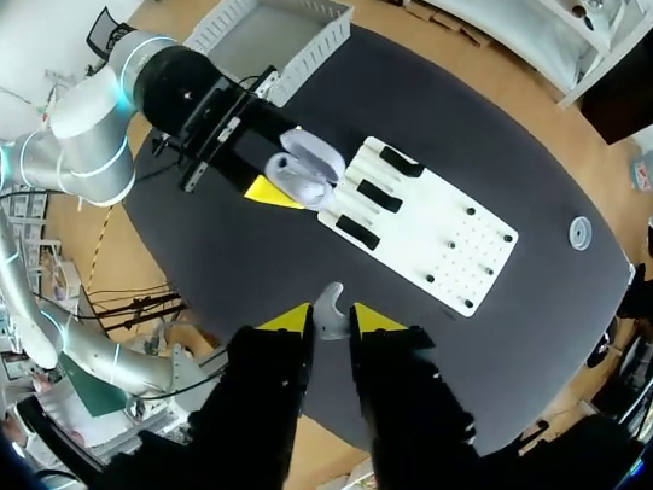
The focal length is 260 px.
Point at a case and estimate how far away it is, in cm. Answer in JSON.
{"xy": [307, 171], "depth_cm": 16.4}
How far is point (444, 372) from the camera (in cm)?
35.1
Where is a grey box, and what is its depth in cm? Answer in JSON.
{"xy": [304, 4], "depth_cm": 39.9}
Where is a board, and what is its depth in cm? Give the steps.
Position in the image: (435, 250)
Edges: (391, 268), (448, 182)
Size in the image = sqrt((448 - 391)^2 + (268 - 182)^2) = 103 px
Real size: about 15.7 cm
Depth = focal length * real size / size in the image = 260 * 15.7 / 103 = 39.6 cm
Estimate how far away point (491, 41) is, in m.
1.067
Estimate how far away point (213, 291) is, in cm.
42.9
